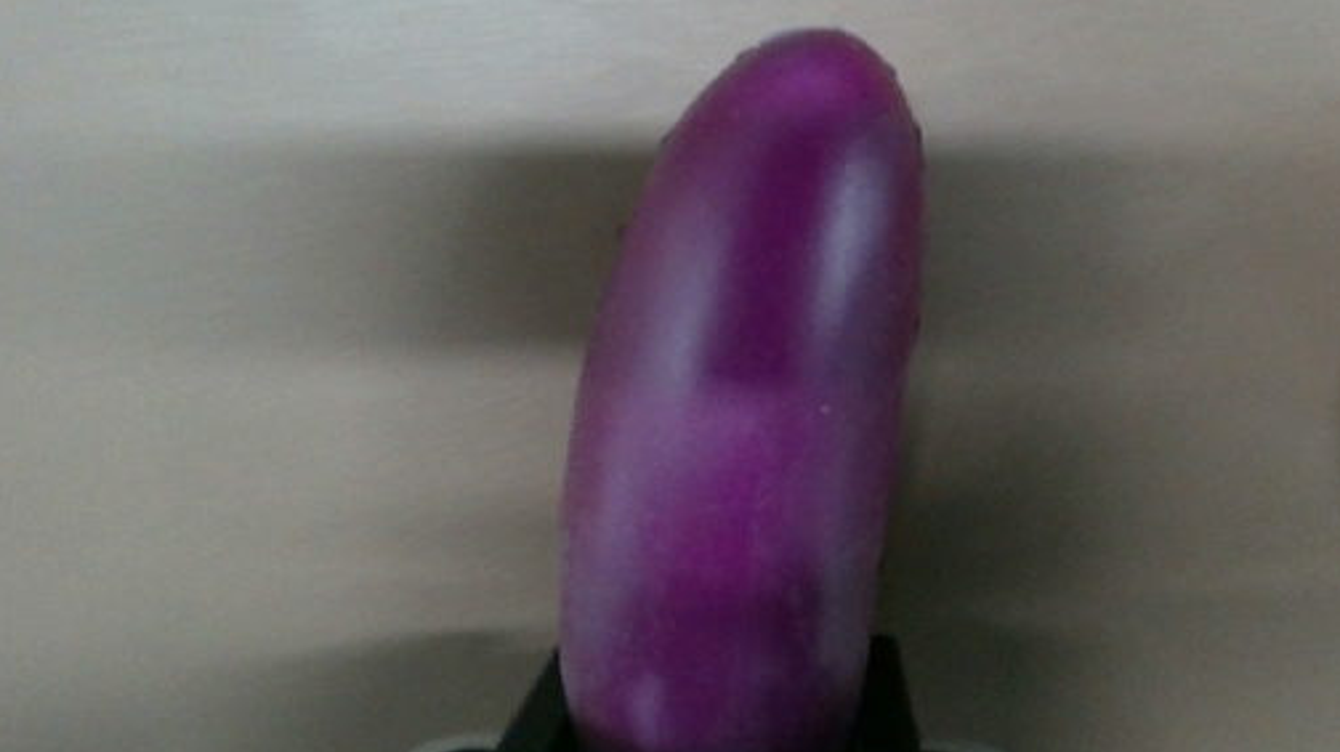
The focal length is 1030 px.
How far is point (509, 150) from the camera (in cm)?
14.0
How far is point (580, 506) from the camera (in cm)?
11.6
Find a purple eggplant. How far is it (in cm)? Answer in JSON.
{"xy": [743, 378], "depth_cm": 10.4}
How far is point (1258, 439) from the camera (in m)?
0.164
